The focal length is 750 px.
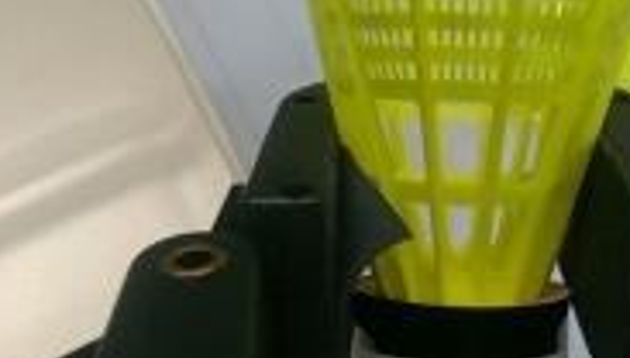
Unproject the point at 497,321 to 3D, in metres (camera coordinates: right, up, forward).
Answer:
(0.022, -0.017, 0.089)

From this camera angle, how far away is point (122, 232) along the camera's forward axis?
28.2 centimetres

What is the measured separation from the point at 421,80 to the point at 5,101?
23.0cm

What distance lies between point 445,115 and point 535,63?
1.2 cm

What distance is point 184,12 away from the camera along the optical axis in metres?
0.312

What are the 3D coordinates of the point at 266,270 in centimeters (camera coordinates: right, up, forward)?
(-0.5, -1.0, 8.3)

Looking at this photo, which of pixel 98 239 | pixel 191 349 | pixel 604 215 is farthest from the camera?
pixel 98 239

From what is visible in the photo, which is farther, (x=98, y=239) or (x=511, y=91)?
(x=98, y=239)

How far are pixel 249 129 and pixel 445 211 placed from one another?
8.26 inches

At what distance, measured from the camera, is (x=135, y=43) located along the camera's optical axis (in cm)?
27.4

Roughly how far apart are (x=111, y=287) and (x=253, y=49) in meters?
0.105

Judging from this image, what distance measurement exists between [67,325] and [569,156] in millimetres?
227

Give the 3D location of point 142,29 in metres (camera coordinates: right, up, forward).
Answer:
(-0.058, 0.051, 0.268)

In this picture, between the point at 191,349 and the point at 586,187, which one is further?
the point at 586,187

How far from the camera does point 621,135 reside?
3.55 inches

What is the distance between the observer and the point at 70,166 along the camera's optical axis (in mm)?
290

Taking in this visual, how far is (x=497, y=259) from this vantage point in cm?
9.1

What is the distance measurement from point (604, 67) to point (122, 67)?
0.747 feet

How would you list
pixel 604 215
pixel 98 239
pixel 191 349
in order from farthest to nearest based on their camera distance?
pixel 98 239, pixel 604 215, pixel 191 349

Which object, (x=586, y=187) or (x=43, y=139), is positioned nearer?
(x=586, y=187)

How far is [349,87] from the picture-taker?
0.089 m

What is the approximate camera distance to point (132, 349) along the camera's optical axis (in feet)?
0.218

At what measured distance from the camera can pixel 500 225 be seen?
3.53 inches
